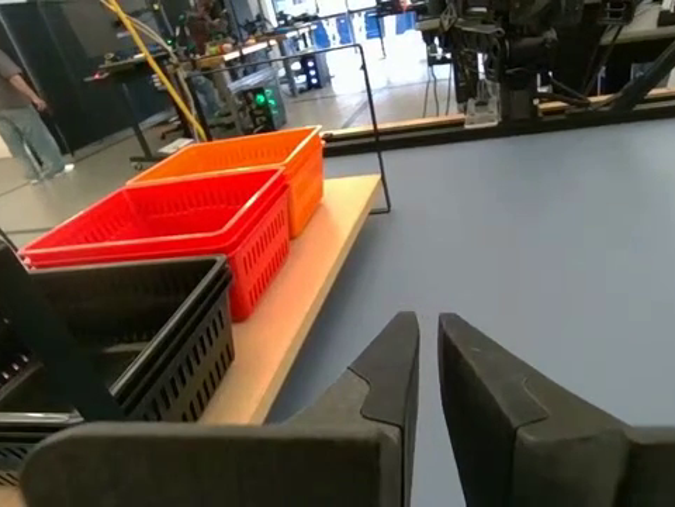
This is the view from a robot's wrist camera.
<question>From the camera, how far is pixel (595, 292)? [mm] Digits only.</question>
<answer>303</answer>
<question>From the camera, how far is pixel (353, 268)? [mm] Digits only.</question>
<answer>414</answer>
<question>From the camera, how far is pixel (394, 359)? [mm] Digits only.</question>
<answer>77</answer>
